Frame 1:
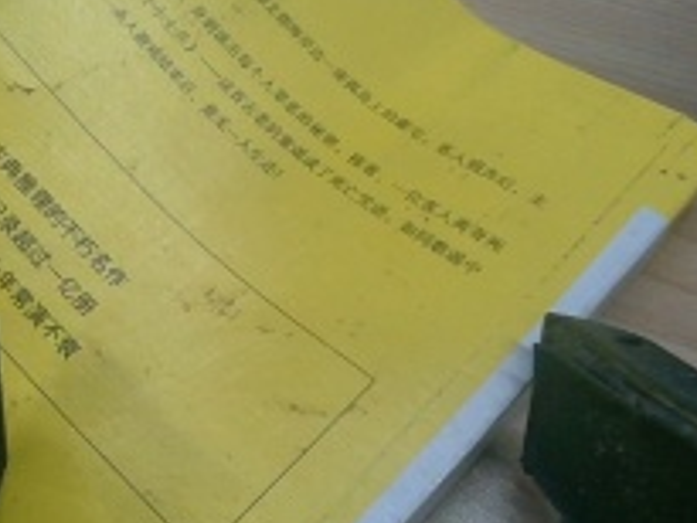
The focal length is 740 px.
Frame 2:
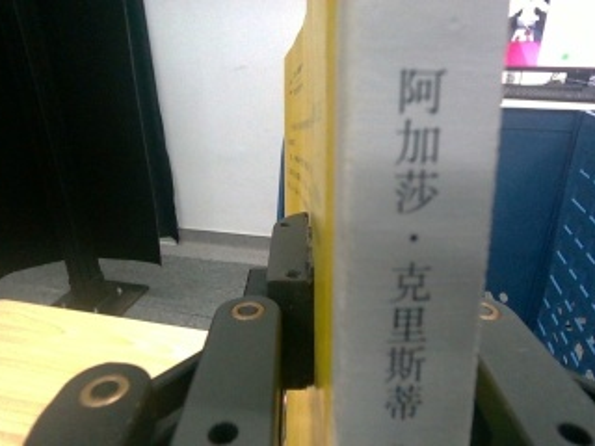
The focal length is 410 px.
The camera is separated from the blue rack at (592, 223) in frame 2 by 21.4 cm.
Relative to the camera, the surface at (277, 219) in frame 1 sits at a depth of 12.0 cm.
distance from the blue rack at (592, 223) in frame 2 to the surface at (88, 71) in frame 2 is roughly 141.2 cm
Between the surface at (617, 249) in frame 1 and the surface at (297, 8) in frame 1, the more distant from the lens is the surface at (297, 8) in frame 1.
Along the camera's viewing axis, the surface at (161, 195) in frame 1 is 12.0 cm out.
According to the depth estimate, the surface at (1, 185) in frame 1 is 11.4 cm from the camera.
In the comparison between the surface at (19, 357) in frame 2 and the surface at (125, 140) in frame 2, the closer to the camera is the surface at (19, 357) in frame 2.
